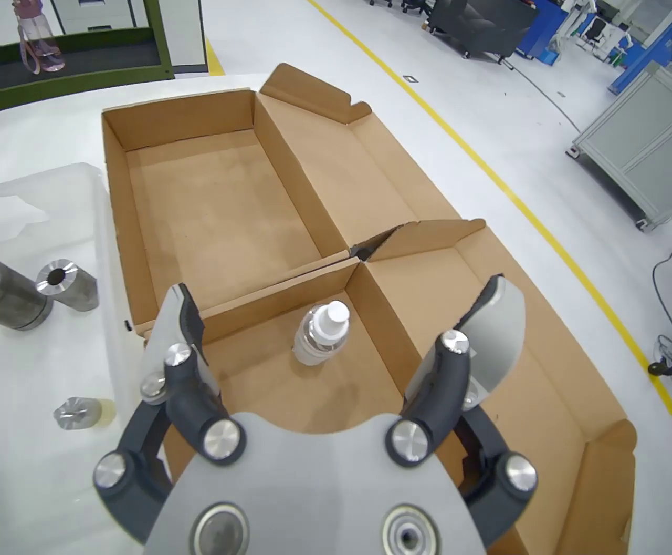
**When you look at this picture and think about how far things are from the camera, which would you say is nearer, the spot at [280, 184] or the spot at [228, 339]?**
spot at [228, 339]

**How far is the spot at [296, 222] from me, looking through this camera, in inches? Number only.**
14.2

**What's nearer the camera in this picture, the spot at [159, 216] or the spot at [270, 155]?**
spot at [159, 216]

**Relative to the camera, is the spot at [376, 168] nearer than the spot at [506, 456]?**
No.

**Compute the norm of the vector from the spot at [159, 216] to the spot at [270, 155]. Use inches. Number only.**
7.3

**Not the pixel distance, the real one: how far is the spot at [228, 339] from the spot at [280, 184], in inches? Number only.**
9.4

